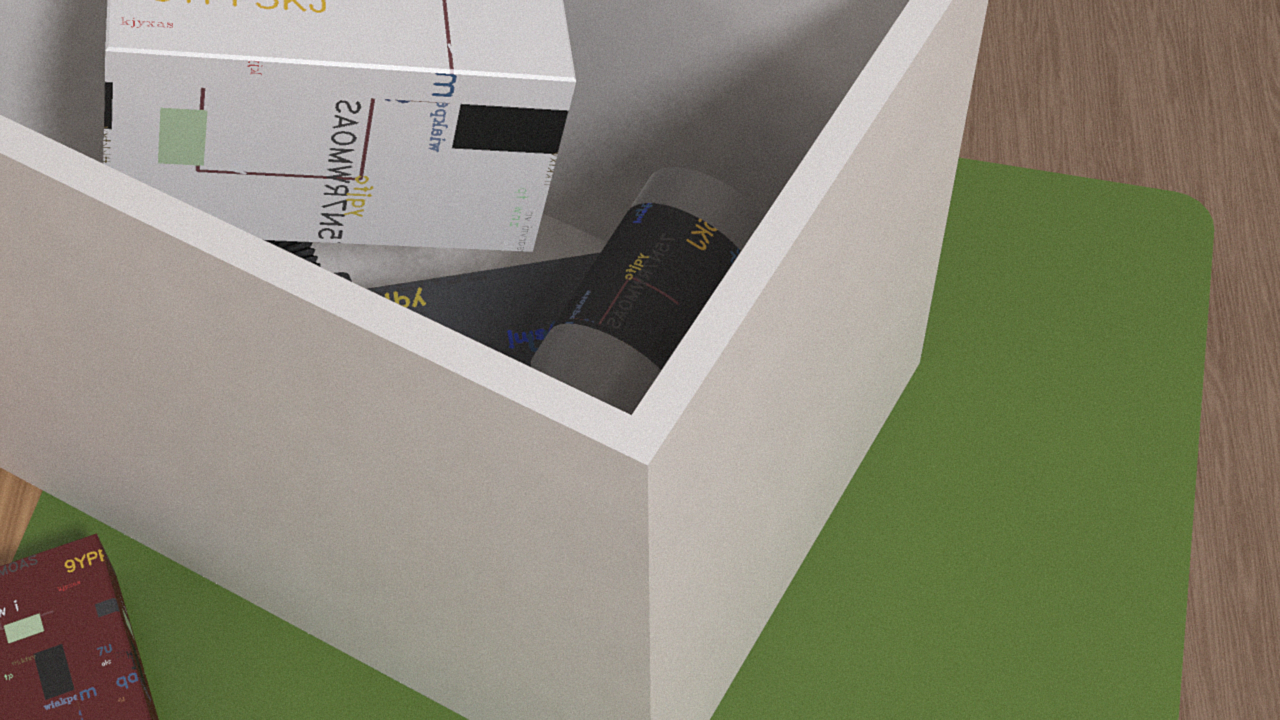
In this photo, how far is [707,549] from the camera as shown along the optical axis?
1.840ft

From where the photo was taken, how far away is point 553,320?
66.6 cm

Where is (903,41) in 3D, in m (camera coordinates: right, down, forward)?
(0.070, -0.084, 0.540)

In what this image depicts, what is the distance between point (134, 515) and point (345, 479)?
0.151 m

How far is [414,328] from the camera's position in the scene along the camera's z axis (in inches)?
19.30

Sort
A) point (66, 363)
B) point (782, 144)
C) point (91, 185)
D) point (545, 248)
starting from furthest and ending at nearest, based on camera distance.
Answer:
1. point (545, 248)
2. point (782, 144)
3. point (66, 363)
4. point (91, 185)

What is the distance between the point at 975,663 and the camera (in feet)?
2.232

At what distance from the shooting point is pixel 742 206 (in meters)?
0.629

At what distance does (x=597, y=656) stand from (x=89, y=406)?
0.182 metres

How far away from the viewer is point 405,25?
58.3 centimetres

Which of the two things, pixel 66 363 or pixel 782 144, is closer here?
pixel 66 363

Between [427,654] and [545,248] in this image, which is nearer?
[427,654]

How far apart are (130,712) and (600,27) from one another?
0.268 m

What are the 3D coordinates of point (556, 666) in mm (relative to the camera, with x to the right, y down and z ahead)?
(-24, 89, 594)

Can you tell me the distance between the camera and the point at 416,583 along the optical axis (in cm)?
60.1

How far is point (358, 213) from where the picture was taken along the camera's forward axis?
0.615 metres

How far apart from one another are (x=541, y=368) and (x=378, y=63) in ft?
0.342

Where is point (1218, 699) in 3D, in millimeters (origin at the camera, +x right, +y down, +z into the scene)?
(469, 275, 1653)

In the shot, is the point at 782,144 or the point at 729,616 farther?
the point at 782,144

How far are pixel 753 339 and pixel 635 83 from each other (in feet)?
0.671

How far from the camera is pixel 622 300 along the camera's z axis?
2.004 ft

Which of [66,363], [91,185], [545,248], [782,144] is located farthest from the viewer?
[545,248]

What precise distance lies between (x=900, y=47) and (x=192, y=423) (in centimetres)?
23.1
